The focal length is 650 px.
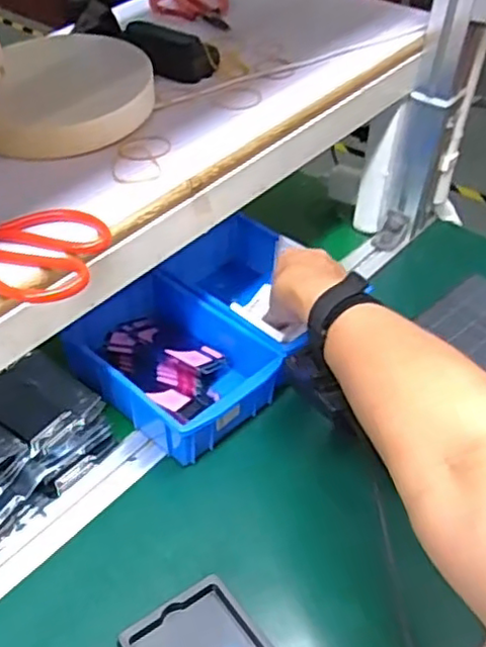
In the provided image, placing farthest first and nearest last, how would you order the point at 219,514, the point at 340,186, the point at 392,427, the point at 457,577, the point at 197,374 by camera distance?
the point at 340,186
the point at 197,374
the point at 219,514
the point at 392,427
the point at 457,577

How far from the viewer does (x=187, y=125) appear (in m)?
0.563

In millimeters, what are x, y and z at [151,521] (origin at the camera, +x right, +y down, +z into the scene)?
(-79, 172, 546)

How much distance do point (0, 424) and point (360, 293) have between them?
31.5 cm

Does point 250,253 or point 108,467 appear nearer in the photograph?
point 108,467

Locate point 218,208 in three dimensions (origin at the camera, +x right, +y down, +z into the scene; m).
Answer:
(-0.022, -0.093, 0.553)

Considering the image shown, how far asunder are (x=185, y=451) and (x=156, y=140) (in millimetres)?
264

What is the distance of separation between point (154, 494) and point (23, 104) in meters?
0.353

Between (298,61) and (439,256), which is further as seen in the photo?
(439,256)

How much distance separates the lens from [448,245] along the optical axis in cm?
88.6

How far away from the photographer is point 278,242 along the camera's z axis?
728mm

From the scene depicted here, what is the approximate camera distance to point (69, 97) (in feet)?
1.848

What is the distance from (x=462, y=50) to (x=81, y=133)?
39.4 centimetres

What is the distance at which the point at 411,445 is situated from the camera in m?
0.397

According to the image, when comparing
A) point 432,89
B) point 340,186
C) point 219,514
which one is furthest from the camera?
point 340,186

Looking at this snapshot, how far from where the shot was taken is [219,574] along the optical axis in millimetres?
499

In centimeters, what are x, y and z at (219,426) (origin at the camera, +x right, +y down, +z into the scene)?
(-2.2, 9.4, 58.9)

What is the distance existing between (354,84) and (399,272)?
30.6 cm

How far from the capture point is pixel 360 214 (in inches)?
33.04

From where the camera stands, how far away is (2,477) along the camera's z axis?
49.7 cm

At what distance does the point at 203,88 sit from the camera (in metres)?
0.610

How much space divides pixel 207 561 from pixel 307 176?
0.566 meters

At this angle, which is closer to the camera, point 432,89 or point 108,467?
point 108,467
